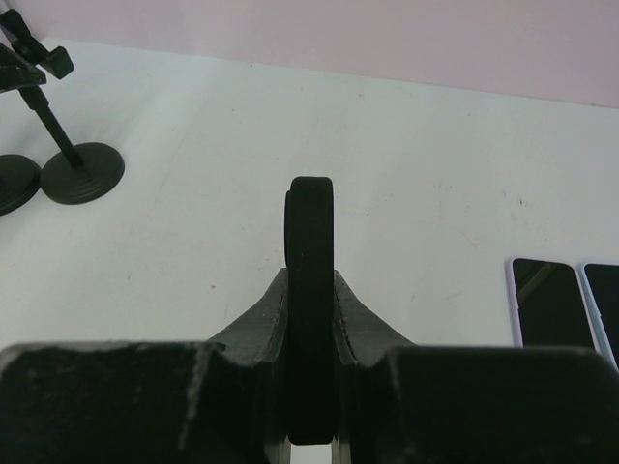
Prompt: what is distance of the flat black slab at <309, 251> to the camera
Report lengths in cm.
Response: 10.1cm

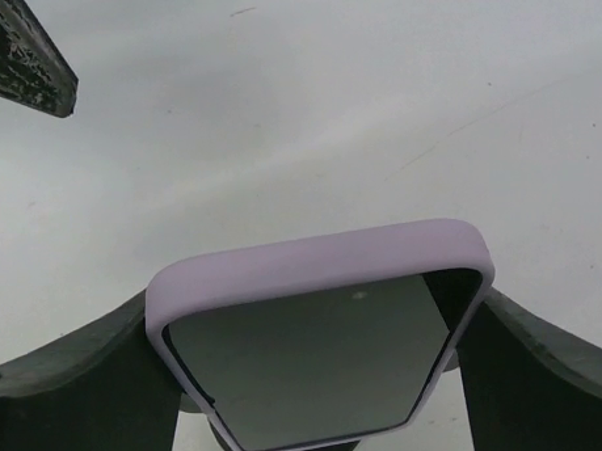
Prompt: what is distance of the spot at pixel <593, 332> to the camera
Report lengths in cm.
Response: 37.7cm

